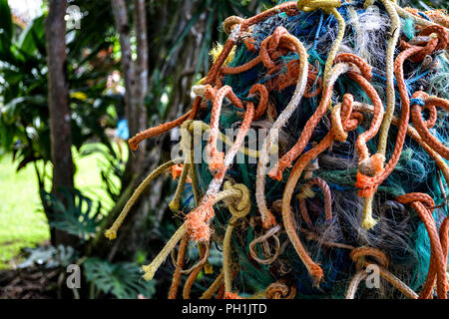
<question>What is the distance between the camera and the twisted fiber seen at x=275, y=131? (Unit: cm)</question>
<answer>103.9</answer>
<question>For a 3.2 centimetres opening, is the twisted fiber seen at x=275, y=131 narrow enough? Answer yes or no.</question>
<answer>yes</answer>
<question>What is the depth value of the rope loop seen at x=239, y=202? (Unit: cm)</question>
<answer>110.9</answer>
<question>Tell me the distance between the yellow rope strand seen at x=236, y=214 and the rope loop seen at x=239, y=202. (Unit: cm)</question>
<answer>2.1</answer>
